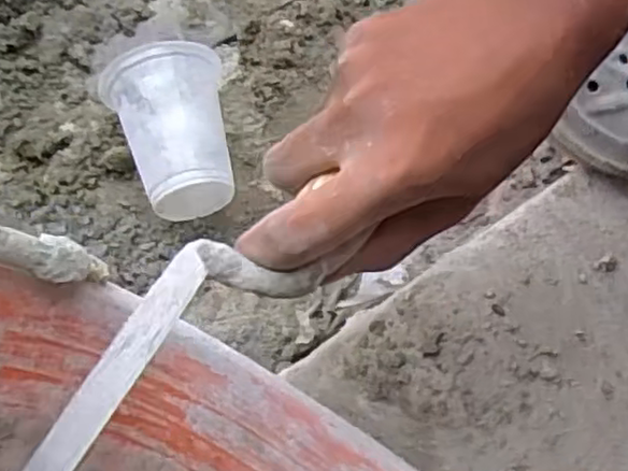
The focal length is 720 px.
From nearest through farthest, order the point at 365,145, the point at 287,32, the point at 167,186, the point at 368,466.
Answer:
the point at 365,145 → the point at 368,466 → the point at 167,186 → the point at 287,32

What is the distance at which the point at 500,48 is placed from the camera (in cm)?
26.6

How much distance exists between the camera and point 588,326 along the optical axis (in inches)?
15.84

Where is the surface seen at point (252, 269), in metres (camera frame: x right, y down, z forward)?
(-0.022, 0.012, 0.259)

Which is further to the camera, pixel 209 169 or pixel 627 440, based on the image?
pixel 209 169

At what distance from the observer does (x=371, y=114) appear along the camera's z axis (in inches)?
10.12

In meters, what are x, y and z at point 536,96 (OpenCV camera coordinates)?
(0.082, -0.052, 0.273)

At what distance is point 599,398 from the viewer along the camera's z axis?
1.282 ft

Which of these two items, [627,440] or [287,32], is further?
[287,32]

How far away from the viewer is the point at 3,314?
0.296 metres

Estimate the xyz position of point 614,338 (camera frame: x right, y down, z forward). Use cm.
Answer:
(16.3, 5.6, 40.1)

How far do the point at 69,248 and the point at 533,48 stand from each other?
0.650 feet

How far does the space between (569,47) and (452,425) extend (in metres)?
0.206

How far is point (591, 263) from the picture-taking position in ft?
1.366

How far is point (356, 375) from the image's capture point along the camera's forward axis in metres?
0.393

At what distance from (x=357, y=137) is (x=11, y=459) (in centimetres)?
20.6

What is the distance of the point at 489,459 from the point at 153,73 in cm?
32.0

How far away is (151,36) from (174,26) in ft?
0.071

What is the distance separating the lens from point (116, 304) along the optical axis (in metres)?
0.338

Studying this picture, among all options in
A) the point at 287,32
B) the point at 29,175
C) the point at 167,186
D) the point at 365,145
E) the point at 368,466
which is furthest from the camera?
the point at 287,32

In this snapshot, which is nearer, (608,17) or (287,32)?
(608,17)

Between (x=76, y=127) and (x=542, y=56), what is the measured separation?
386 millimetres

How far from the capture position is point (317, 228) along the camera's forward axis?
0.828 feet
